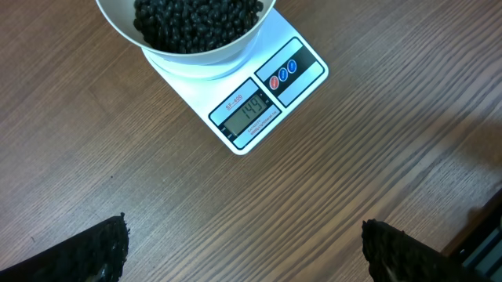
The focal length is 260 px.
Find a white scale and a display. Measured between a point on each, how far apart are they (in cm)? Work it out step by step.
White scale: at (243, 92), depth ≈ 29.3 cm
Display: at (253, 108), depth ≈ 29.4 cm
Difference across the image ≈ 2.1 cm
Depth difference = 29.4 - 29.3 = 0.1 cm
Distance = √(difference across the image² + depth difference²) = √(2.1² + 0.1²) = 2.1 cm
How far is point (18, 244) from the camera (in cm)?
29.5
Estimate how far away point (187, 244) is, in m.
0.300
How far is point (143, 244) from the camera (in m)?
0.299
